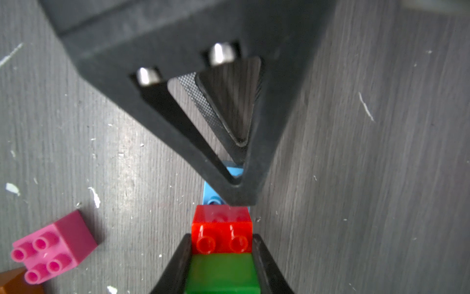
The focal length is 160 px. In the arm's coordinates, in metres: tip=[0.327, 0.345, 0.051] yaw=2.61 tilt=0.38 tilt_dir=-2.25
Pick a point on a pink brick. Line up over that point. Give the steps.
Pink brick: at (53, 250)
Spot straight below the gripper: (229, 241)
Offset right in the picture ≈ -0.116 m
Offset up in the picture ≈ -0.015 m
Picture right, in the arm's axes = (cos(yaw), sin(yaw)) = (cos(2.61), sin(2.61)) = (-0.862, 0.507)
Picture up, in the arm's axes = (-sin(yaw), cos(yaw)) = (-0.507, -0.862)
Move = offset right × picture right + offset up × picture up = -0.116 × (-0.862, 0.507) + (-0.015) × (-0.507, -0.862) = (0.108, -0.046) m
Goal = tip + move = (0.327, 0.345) + (0.108, -0.046) = (0.435, 0.299) m
Distance to move = √(0.108² + (-0.046)²) = 0.117 m
Lined up before moving (within 0.02 m)? 0.117 ≥ 0.02, so no
